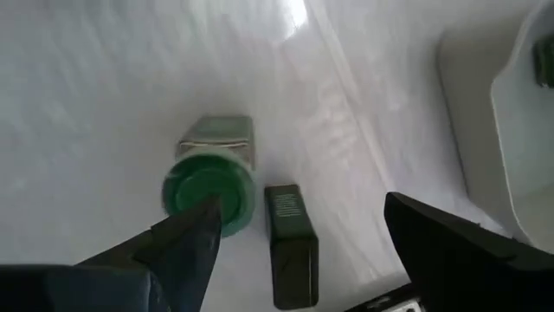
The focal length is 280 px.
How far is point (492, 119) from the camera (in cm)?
19.2
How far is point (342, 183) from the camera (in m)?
0.255
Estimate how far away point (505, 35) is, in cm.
17.2
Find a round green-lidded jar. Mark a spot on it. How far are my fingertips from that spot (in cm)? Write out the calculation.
Where the fingertips would meet: pixel (309, 205), depth ≈ 10.9 cm
Round green-lidded jar: pixel (210, 172), depth ≈ 12.5 cm
Ahead = object depth - fingertip depth = 12.5 - 10.9 = 1.6 cm
Right of the fingertips ≈ -4.2 cm
Down from the fingertips ≈ -1.2 cm
Straight-line distance = √(ahead² + right² + down²) = √(1.6² + (-4.2)² + (-1.2)²) = 4.7 cm
